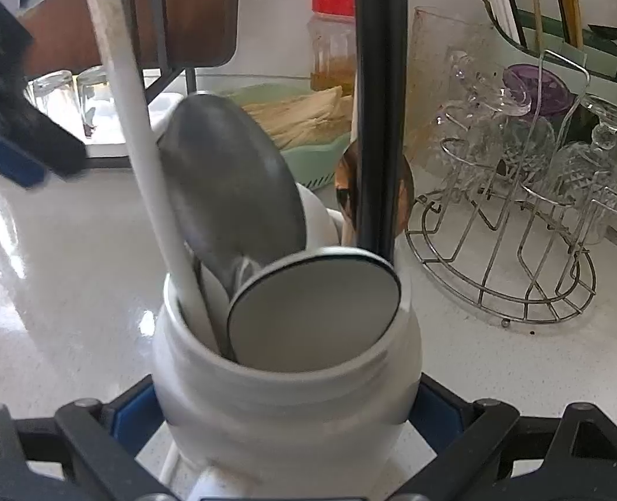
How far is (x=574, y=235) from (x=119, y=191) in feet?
1.350

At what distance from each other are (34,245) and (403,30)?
335mm

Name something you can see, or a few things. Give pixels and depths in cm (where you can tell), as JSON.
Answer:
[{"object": "white handle", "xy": [137, 109]}, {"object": "grey ladle", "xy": [231, 185], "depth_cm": 8.6}, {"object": "white ceramic jar", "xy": [277, 401], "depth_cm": 8.3}]

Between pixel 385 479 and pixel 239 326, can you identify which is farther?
pixel 385 479

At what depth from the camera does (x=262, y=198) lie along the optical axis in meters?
0.089

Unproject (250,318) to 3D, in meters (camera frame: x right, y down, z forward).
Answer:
(-0.012, 0.014, 0.089)

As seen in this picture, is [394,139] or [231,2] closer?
[394,139]

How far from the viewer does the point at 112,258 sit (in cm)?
29.8

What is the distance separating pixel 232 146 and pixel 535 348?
249mm

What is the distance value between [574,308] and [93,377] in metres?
0.332

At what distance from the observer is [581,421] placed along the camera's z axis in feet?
0.237

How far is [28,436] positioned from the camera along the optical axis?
6.8cm

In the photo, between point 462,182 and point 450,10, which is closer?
point 462,182

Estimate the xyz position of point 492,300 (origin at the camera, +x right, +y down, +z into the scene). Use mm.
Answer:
(130, 34, 282)

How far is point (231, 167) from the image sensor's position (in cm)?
8.6

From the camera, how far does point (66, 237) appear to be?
0.313 meters

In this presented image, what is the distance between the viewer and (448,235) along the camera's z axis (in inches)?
13.04

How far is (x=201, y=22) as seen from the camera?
14.89 inches
